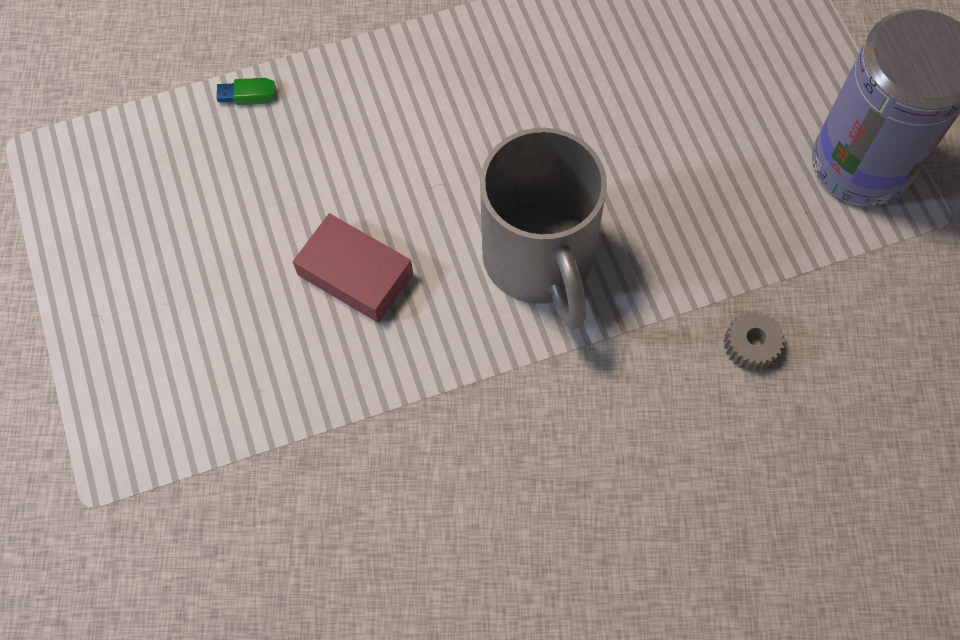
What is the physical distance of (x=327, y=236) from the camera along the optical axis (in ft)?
2.282

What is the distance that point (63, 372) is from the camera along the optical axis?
686 millimetres

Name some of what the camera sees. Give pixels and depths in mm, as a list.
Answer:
- mug (542, 201): 717 mm
- block (353, 267): 687 mm

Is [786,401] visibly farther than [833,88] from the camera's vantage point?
No

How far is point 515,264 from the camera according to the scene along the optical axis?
0.654 metres

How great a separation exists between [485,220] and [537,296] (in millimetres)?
71

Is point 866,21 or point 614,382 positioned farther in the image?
point 866,21

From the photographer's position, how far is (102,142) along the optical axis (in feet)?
2.453

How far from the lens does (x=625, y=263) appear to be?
0.708 meters

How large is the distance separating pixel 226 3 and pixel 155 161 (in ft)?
0.436

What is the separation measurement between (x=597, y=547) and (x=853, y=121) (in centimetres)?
29.0

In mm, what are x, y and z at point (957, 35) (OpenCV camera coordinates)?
(266, -158, 623)

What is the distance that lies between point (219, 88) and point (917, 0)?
486 millimetres

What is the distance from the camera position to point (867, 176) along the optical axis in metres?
0.685

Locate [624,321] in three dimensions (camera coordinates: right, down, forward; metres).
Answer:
(0.090, 0.001, 0.693)

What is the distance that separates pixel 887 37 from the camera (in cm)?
62.3

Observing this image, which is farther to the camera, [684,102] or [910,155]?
[684,102]

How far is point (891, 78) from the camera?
2.012 feet
